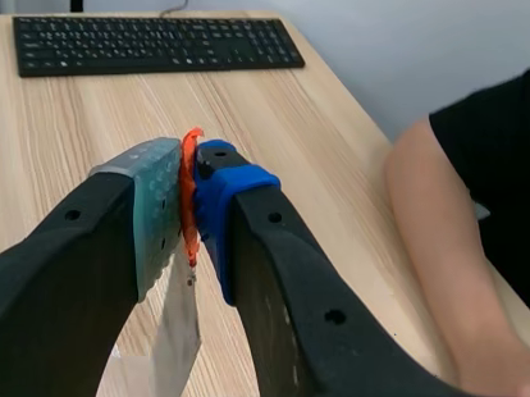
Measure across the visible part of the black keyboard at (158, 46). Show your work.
Physical span: about 40.6 cm
Edge pixels: (16, 46), (295, 46)
Apparent span = 295 - 16 = 279 px
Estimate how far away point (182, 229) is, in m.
0.13
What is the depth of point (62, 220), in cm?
8.6
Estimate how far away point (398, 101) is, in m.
0.87
